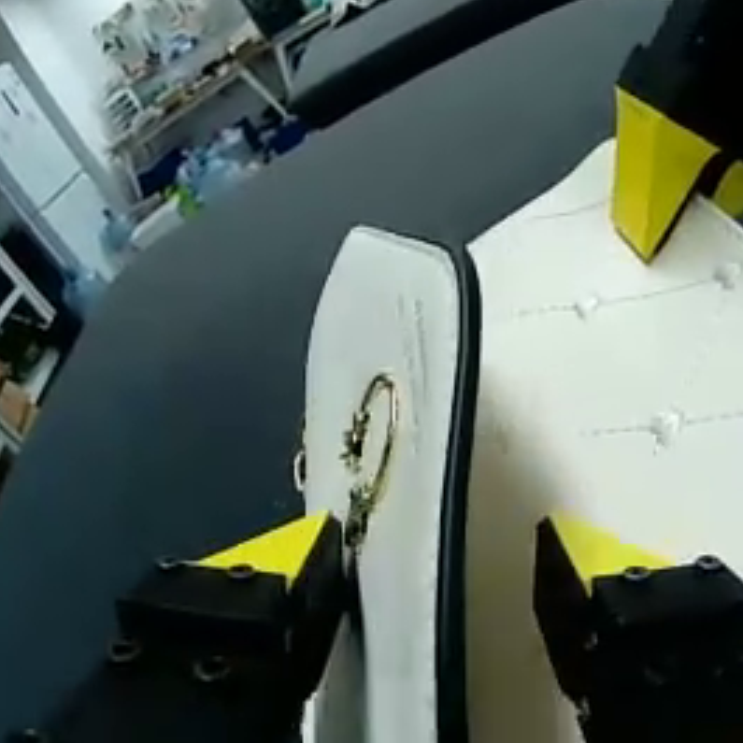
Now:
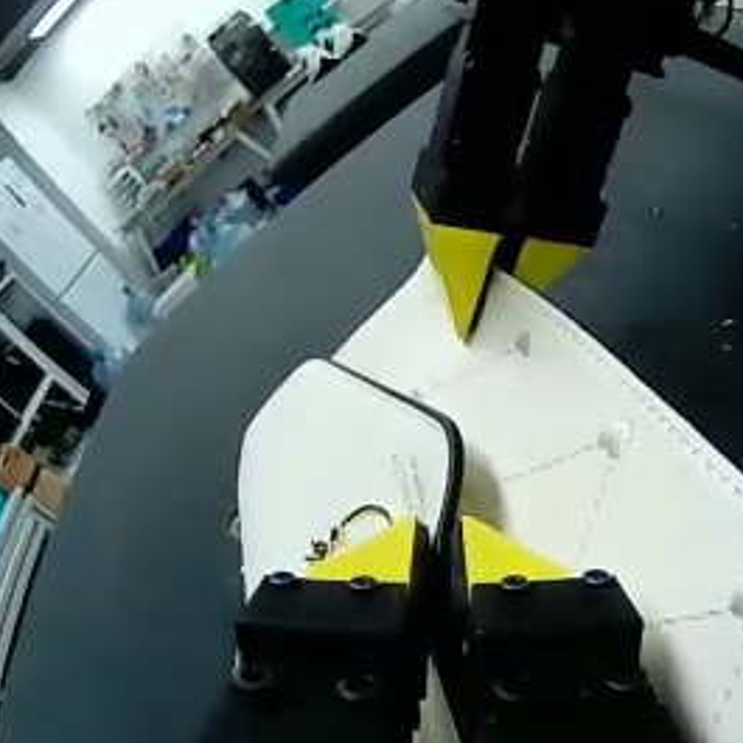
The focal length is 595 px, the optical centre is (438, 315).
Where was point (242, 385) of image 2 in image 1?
[273, 302]
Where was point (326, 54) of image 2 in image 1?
[353, 1]
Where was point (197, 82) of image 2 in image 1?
[210, 14]
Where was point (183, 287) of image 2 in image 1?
[166, 217]
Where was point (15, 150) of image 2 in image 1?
[16, 56]
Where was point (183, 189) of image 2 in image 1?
[178, 118]
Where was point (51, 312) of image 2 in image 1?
[29, 225]
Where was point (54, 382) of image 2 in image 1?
[22, 297]
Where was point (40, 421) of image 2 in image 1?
[3, 335]
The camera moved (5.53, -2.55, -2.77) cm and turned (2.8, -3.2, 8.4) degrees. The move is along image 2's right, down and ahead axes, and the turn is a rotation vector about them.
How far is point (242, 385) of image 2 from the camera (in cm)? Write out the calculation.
Same point in image 1: (273, 302)
Lens distortion: too large to triangulate
Depth ≈ 40.7 cm
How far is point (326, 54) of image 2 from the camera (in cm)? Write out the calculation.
Same point in image 1: (353, 1)
Lens distortion: too large to triangulate
Depth ≈ 188.0 cm
